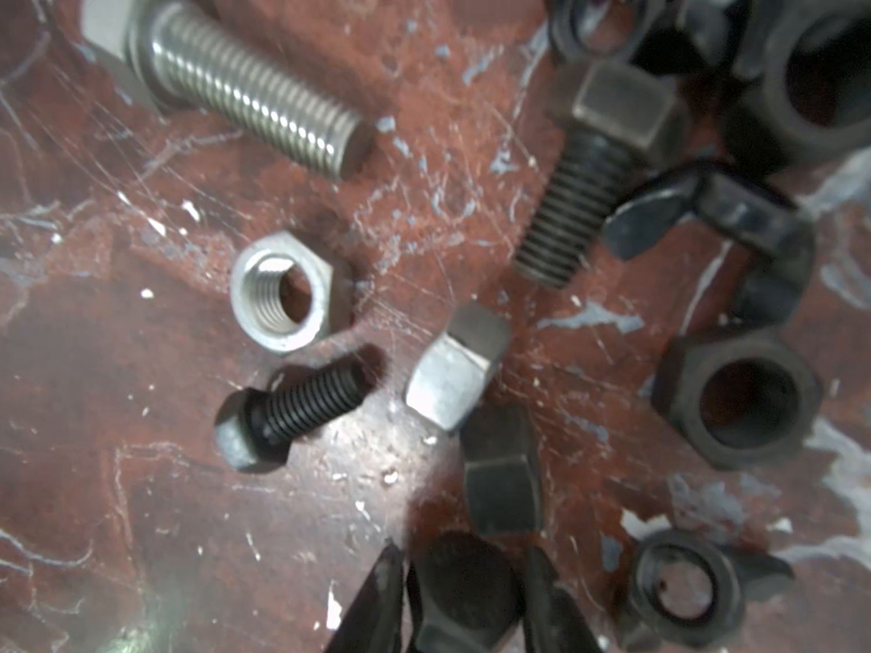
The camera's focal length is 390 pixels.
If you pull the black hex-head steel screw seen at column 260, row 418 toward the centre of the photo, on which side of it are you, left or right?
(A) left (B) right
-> (B)
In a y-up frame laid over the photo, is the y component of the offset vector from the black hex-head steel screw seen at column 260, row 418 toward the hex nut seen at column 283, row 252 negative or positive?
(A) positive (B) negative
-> (A)
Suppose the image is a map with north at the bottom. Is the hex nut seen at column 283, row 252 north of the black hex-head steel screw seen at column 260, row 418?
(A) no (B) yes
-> (A)
